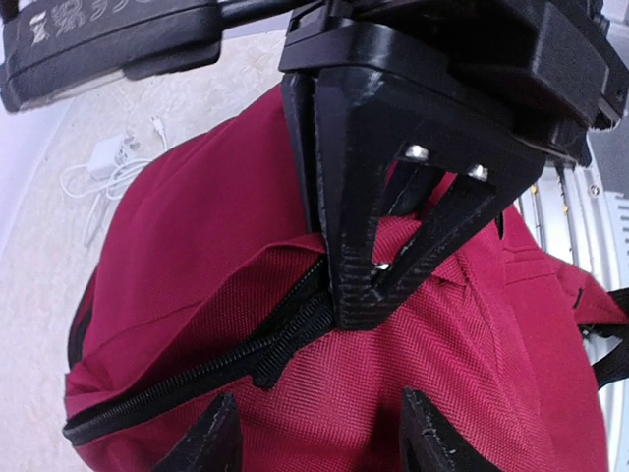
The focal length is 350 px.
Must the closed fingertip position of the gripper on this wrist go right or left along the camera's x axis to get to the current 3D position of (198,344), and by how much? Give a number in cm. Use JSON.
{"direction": "left", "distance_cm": 3.9}

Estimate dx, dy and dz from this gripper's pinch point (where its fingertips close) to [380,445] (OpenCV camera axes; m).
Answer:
(0.020, 0.017, 0.004)

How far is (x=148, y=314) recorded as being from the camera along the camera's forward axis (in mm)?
165

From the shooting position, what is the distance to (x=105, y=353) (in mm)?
169

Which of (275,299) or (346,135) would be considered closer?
(346,135)

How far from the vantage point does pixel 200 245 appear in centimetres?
16.9

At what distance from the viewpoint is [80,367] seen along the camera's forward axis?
0.168 m

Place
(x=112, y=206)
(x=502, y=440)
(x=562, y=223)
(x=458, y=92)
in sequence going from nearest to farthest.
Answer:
(x=458, y=92) → (x=502, y=440) → (x=562, y=223) → (x=112, y=206)

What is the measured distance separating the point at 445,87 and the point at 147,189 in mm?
232

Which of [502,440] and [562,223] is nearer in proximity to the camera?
[502,440]

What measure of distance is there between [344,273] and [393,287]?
0.73 inches

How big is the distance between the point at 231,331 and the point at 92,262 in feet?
1.080

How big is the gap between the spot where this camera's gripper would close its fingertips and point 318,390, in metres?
0.009

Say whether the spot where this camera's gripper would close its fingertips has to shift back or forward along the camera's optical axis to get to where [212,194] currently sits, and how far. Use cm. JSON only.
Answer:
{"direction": "forward", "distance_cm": 8.5}

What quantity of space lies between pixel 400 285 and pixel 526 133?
5.6 centimetres

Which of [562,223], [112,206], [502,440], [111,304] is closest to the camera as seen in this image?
[502,440]

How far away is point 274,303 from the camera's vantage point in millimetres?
108

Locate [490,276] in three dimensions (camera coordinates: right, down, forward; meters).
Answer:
(0.070, 0.016, 0.126)

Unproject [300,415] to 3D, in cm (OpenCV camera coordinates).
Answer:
(-0.5, 5.6, 10.0)

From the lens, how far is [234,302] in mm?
105

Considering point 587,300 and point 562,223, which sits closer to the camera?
point 587,300

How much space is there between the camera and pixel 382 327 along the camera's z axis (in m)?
0.108

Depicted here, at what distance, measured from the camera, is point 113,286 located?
197 mm

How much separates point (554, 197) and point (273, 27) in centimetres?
43.8

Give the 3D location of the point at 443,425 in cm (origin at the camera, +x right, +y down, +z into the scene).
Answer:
(3.0, 4.4, 7.0)

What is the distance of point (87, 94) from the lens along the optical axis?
524 mm

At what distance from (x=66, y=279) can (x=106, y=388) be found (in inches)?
10.60
